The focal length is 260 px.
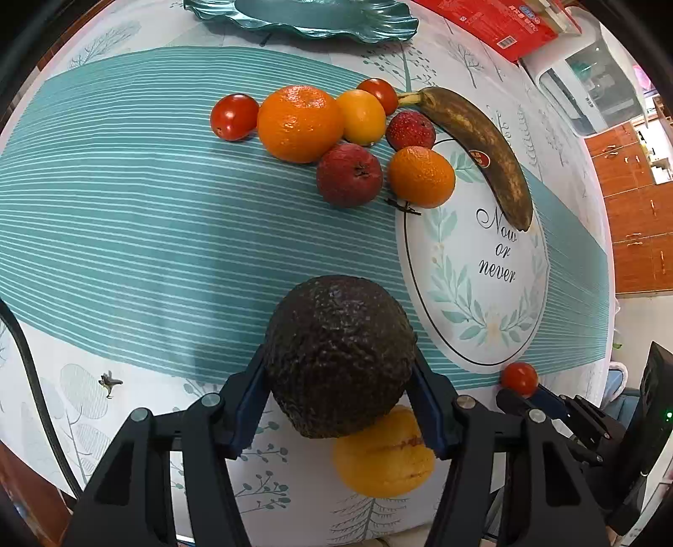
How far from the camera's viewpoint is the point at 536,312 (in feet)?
0.65

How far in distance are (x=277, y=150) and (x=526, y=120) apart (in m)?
0.38

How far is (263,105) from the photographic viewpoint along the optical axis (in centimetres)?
10.3

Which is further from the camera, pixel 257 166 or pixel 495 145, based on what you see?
pixel 495 145

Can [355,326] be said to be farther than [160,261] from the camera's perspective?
No

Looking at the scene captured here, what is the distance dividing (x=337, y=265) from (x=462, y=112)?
0.507ft

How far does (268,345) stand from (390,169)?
0.11 meters

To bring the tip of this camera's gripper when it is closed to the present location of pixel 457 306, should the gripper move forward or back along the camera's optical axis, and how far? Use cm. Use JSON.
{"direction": "forward", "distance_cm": 3.3}

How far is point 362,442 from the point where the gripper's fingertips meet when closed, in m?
0.05

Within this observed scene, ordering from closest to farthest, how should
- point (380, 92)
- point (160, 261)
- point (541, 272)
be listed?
point (160, 261) → point (380, 92) → point (541, 272)

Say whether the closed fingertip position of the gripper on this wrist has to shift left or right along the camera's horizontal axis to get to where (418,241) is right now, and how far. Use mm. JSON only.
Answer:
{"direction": "right", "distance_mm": 53}

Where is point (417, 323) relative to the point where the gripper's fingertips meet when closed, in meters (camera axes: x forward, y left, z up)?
(0.022, -0.051, 0.011)

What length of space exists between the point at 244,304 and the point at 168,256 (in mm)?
48

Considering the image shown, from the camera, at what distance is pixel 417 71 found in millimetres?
176

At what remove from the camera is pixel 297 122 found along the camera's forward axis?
4.03 inches

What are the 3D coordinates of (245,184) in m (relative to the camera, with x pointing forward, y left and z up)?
(0.126, 0.048, 0.054)

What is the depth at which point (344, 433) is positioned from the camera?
0.09 meters

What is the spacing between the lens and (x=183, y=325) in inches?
4.42

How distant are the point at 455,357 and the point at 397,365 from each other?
0.10m

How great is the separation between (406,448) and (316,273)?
0.314 feet

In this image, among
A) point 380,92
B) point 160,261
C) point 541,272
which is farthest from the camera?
point 541,272

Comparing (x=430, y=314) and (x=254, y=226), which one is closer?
(x=254, y=226)

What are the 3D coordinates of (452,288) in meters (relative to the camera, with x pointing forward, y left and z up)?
(0.162, -0.079, -0.002)

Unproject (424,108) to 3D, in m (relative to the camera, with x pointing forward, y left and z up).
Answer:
(0.156, -0.069, 0.136)

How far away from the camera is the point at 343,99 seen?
0.395 ft

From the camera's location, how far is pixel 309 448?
0.13 metres

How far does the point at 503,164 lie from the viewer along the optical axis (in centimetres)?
15.8
